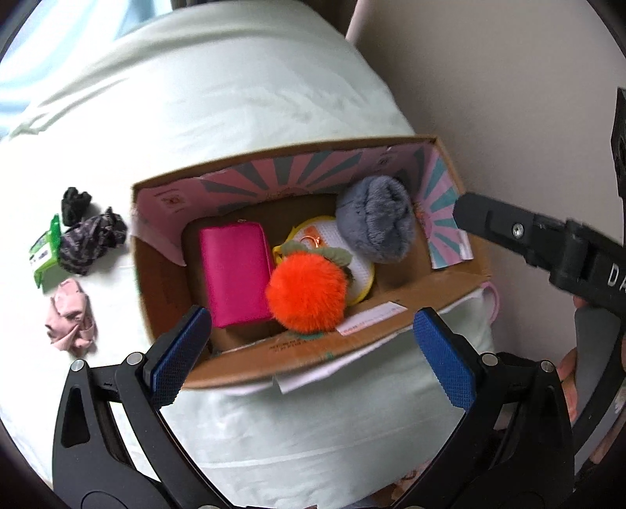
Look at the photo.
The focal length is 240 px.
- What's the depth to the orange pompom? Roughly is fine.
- Around 20 cm.
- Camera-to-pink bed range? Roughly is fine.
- I can't see the pink bed here.
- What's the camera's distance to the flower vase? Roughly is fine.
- I can't tell, because I don't see any flower vase.
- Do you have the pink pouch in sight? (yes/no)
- Yes.
